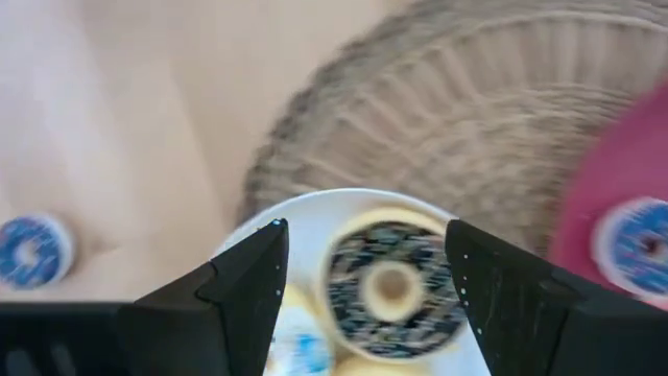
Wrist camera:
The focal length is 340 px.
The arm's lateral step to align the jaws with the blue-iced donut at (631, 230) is 0.14 metres to the right.
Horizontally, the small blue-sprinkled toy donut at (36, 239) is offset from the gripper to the left.
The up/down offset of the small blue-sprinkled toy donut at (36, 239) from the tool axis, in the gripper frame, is 0.05 metres down.
